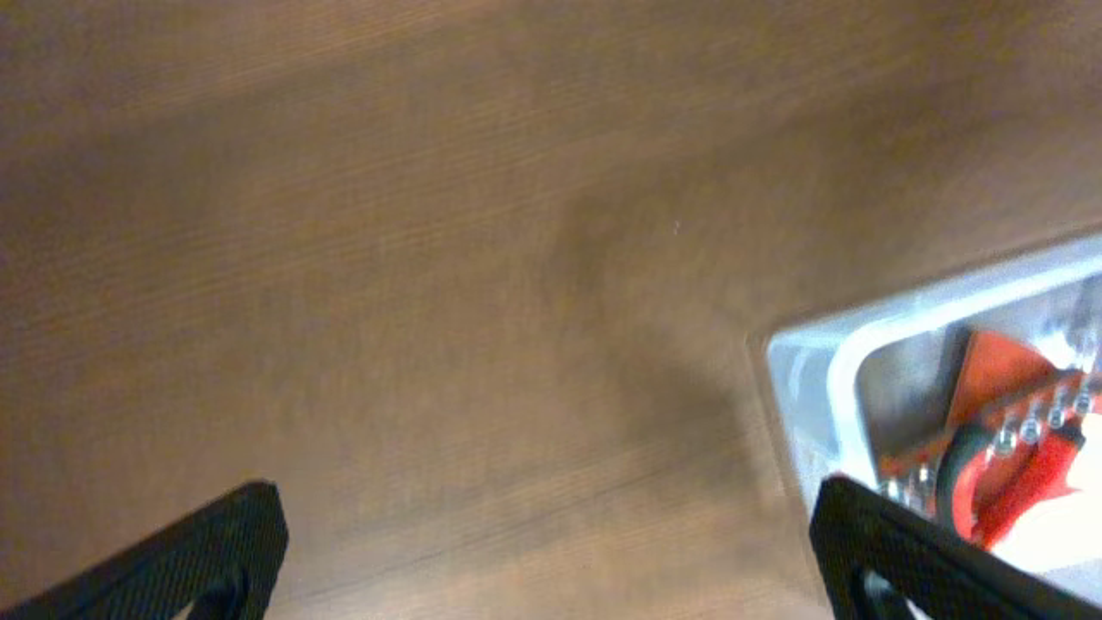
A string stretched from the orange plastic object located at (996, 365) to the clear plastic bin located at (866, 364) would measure 6.0 centimeters.
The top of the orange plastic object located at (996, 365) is 1.5 centimeters above the work surface.
